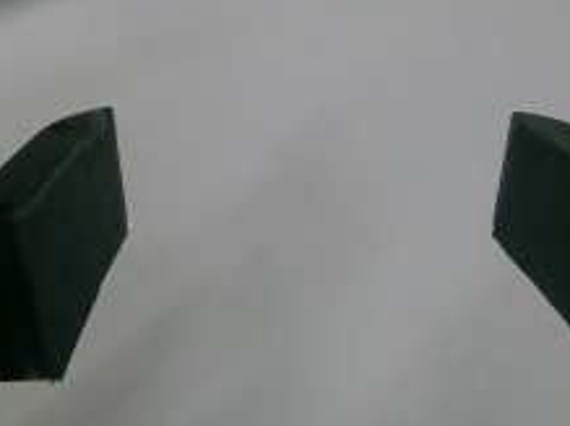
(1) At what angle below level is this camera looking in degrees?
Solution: 61°.
